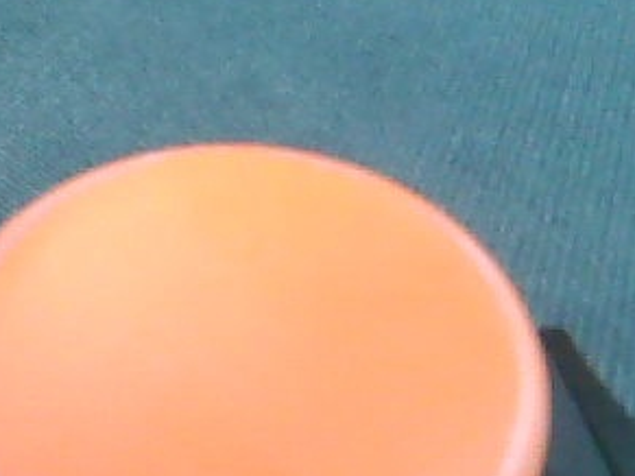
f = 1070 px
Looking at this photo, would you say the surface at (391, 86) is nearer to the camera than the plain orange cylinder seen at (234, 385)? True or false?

False

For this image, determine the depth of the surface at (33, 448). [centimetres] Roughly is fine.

7 centimetres

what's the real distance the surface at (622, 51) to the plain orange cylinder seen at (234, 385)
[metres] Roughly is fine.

0.25 metres

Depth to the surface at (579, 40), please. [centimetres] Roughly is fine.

31 centimetres

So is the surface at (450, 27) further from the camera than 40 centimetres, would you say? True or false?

False

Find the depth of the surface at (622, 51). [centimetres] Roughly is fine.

30 centimetres

